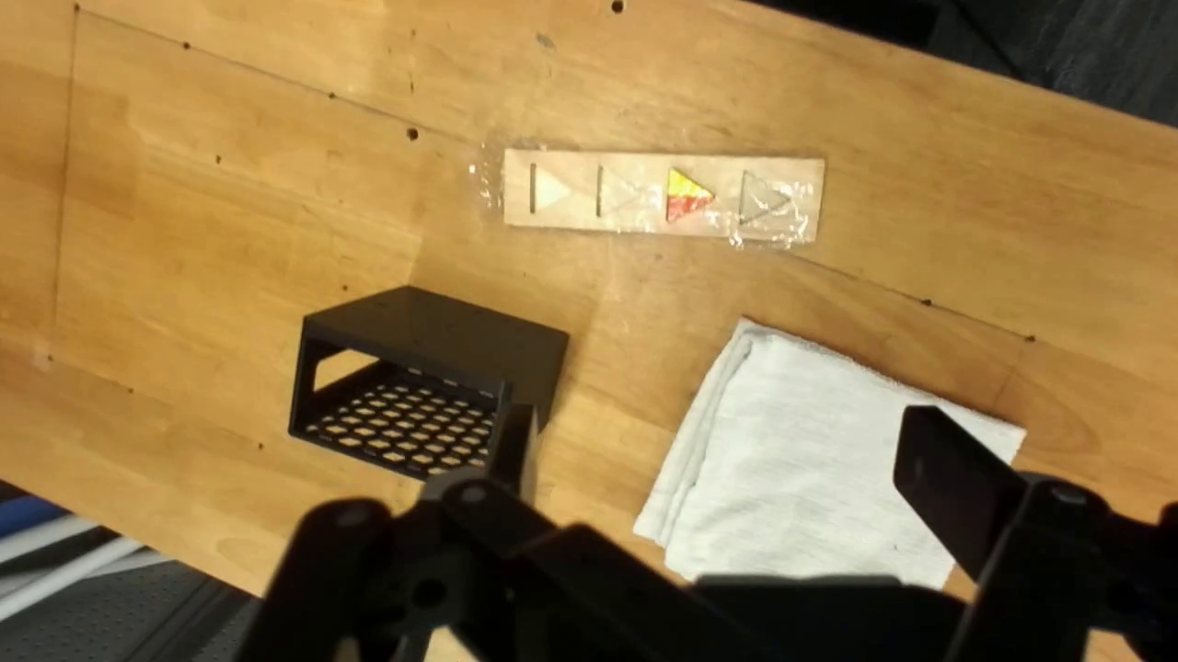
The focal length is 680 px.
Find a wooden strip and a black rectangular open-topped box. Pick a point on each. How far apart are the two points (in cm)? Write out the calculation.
Wooden strip: pixel (607, 191), depth: about 46.6 cm
Black rectangular open-topped box: pixel (427, 415), depth: about 48.5 cm
Gap across the image: about 20.3 cm
Depth gap = 48.5 - 46.6 = 1.9 cm
Total distance = sqrt(gap across the image^2 + depth gap^2) = sqrt(20.3^2 + 1.9^2) = 20.4 cm
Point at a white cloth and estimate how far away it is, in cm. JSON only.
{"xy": [775, 502], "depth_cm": 50.6}
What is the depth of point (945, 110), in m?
0.425
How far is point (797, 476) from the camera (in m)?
0.499
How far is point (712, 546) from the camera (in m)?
0.522
